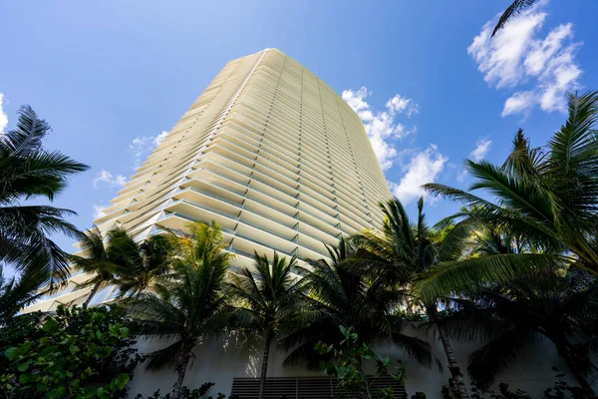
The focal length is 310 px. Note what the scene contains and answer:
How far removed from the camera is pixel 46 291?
10039 mm

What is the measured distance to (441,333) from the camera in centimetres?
932

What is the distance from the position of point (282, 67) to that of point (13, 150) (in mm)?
48772

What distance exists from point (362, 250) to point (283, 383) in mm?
5565

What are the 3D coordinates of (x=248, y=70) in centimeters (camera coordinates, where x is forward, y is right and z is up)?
(4828, -789, 2024)

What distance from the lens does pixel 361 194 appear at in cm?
3544

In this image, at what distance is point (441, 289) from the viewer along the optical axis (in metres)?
7.24

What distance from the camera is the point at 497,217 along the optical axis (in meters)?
7.66

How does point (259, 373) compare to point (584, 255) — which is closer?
point (584, 255)

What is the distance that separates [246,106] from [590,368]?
33.4 metres

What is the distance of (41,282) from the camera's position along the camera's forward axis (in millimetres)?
9164

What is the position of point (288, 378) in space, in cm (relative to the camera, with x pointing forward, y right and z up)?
(1120, -38, -651)

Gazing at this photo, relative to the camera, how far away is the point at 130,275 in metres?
14.2

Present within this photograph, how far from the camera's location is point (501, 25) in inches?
210

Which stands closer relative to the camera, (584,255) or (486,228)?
(584,255)

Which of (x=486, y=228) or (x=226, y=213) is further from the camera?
(x=226, y=213)

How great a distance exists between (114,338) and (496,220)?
8.47 m

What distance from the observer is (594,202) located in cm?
669

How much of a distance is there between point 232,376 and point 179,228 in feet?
36.8

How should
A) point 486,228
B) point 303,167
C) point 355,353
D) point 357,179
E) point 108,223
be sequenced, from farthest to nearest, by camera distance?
1. point 357,179
2. point 303,167
3. point 108,223
4. point 486,228
5. point 355,353

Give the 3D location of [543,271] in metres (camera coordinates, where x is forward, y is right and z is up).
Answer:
(7.76, 6.17, -1.82)

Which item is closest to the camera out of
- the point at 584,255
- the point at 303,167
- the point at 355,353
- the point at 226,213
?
the point at 355,353

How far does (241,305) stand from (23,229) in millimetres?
7263
